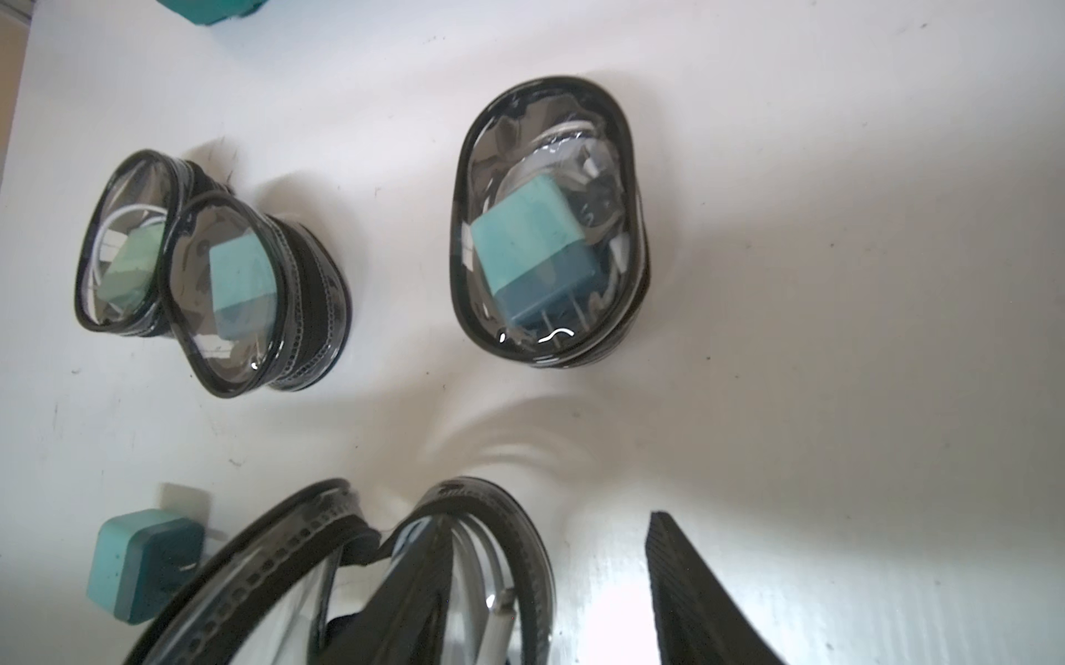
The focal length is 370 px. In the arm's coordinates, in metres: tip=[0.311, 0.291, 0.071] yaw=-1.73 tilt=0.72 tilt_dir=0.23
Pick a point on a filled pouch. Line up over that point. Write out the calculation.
Filled pouch: at (121, 242)
Spot straight below the gripper: (591, 488)
Gap right in the image ~ -0.272 m
Gap up in the image ~ 0.117 m
Image right, in the arm's axes = (cos(yaw), sin(yaw)) = (cos(-1.73), sin(-1.73)) = (-0.159, -0.987)
Image up, in the arm's axes = (-sin(yaw), cos(yaw)) = (0.987, -0.159)
Move = gap right * image right + gap up * image up = -0.272 * (-0.159, -0.987) + 0.117 * (0.987, -0.159) = (0.159, 0.250) m
Goal = tip + move = (0.311, 0.291) + (0.159, 0.250) = (0.470, 0.541) m
Length of the move = sqrt(0.159**2 + 0.250**2) = 0.296 m
Lined up to begin with (within 0.02 m)? 0.296 >= 0.02, so no
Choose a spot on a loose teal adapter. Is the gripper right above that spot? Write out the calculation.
Loose teal adapter: at (144, 571)
Spot straight below the gripper: (591, 488)
Gap right in the image ~ -0.231 m
Gap up in the image ~ -0.049 m
Image right, in the arm's axes = (cos(yaw), sin(yaw)) = (cos(-1.73), sin(-1.73)) = (-0.159, -0.987)
Image up, in the arm's axes = (-sin(yaw), cos(yaw)) = (0.987, -0.159)
Move = gap right * image right + gap up * image up = -0.231 * (-0.159, -0.987) + (-0.049) * (0.987, -0.159) = (-0.012, 0.236) m
Goal = tip + move = (0.311, 0.291) + (-0.012, 0.236) = (0.299, 0.527) m
Length of the move = sqrt((-0.012)**2 + 0.236**2) = 0.236 m
Lined up (within 0.02 m)? 0.236 >= 0.02, so no
